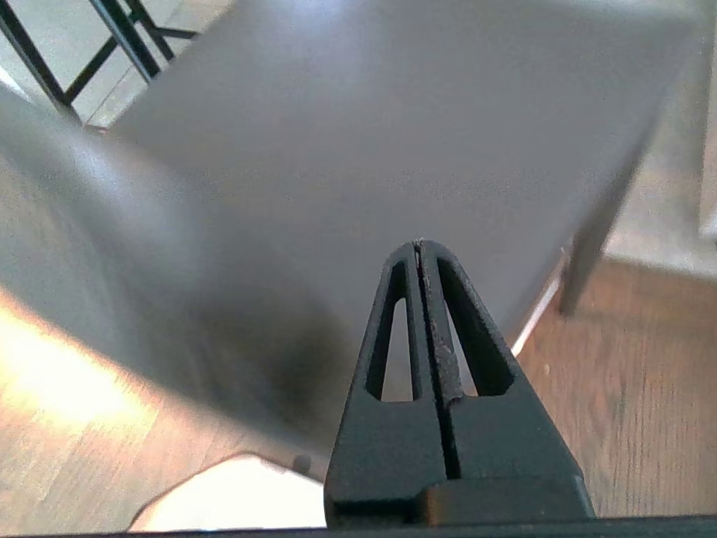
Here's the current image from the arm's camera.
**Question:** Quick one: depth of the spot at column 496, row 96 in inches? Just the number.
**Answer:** 14.5

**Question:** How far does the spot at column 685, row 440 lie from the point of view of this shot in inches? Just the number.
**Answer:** 28.3

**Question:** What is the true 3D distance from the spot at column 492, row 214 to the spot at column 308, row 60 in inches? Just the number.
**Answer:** 8.8

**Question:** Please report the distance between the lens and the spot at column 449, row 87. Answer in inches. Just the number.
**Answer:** 15.0

